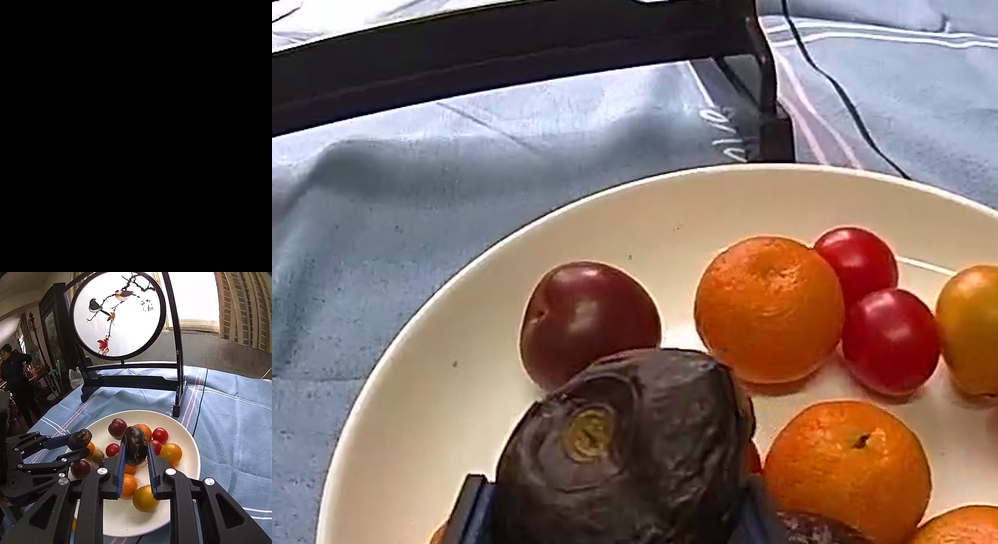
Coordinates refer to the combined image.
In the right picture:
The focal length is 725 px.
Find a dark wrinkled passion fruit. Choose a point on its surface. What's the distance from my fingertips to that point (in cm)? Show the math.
Where the fingertips would meet: at (609, 506), depth ≈ 13.1 cm
Dark wrinkled passion fruit: at (622, 474), depth ≈ 10.4 cm
Forward = object depth - fingertip depth = 10.4 - 13.1 = -2.7 cm
Right of the fingertips ≈ 0.2 cm
Down from the fingertips ≈ -1.2 cm
Distance = sqrt(forward^2 + right^2 + down^2) = sqrt((-2.7)^2 + 0.2^2 + (-1.2)^2) = 3.0 cm
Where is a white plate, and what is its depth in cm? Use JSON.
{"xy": [411, 369], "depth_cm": 20.5}
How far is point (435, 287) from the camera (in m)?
0.274
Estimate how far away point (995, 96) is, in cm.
35.6
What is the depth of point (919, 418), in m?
0.209
